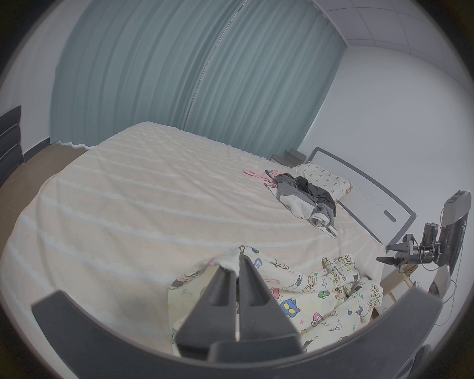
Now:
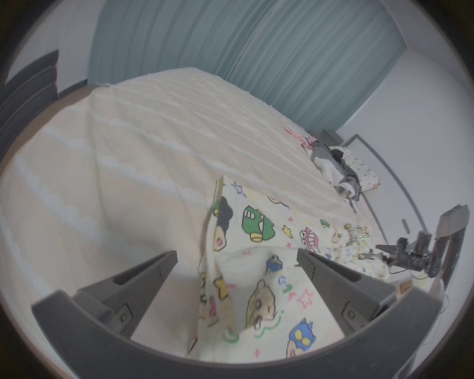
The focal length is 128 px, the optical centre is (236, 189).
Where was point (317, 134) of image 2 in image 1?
[280, 157]
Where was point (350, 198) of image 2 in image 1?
[326, 225]
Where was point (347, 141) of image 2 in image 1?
[310, 156]
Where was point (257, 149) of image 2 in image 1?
[211, 229]
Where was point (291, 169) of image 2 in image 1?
[254, 234]
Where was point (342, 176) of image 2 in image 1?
[312, 207]
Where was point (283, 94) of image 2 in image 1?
[239, 129]
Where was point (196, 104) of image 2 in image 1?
[139, 186]
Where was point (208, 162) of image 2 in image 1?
[156, 280]
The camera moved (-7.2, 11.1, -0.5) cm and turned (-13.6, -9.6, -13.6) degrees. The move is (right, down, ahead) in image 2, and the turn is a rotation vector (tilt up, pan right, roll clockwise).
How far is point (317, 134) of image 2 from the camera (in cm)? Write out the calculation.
In image 1: (280, 157)
Lens distortion: too large to triangulate
Depth by eye ≈ 164.8 cm
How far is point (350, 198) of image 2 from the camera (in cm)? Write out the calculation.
In image 1: (326, 225)
Lens distortion: too large to triangulate
Depth by eye ≈ 46.7 cm
